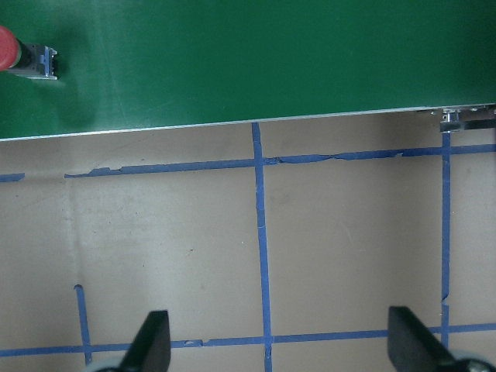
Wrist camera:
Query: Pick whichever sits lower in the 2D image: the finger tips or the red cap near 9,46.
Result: the finger tips
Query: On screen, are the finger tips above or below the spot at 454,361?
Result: above
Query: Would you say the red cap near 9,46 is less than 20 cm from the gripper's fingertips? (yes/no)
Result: no
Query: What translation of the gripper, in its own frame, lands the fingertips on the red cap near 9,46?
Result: left: 21.8 cm, up: 16.4 cm and forward: 16.1 cm
